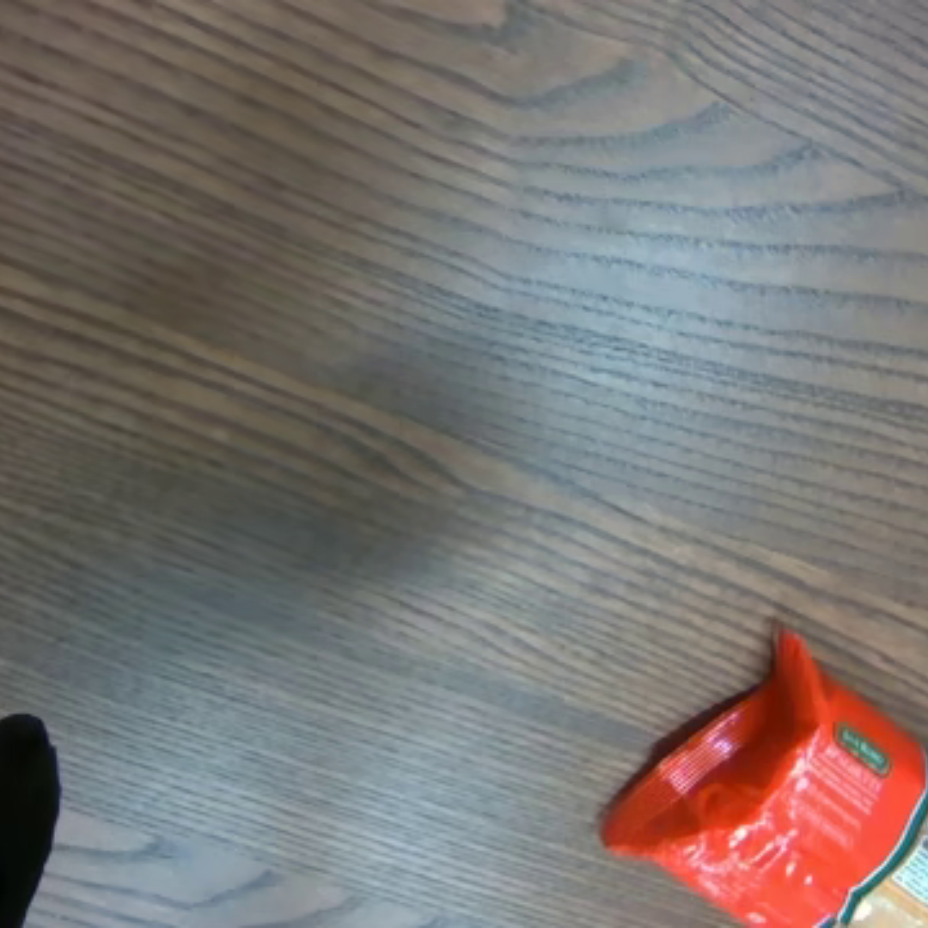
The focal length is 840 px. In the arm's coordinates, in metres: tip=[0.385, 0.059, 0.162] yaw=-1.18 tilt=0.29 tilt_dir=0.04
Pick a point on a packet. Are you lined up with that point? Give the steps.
Packet: at (782, 810)
Going straight down, the gripper lands at: (428, 473)
Gap right in the image ≈ 0.112 m
Gap up in the image ≈ -0.107 m
Image right, in the arm's axes = (cos(yaw), sin(yaw)) = (cos(-1.18), sin(-1.18)) = (0.381, -0.925)
Image up, in the arm's axes = (-sin(yaw), cos(yaw)) = (0.925, 0.381)
Move = gap right · image right + gap up · image up = 0.112 · (0.381, -0.925) + (-0.107) · (0.925, 0.381) = (-0.056, -0.144) m
New position = tip + move = (0.385, 0.059) + (-0.056, -0.144) = (0.329, -0.085) m
Length of the move = √((-0.056)² + (-0.144)²) = 0.155 m
Lined up (within 0.02 m)? 0.155 ≥ 0.02, so no
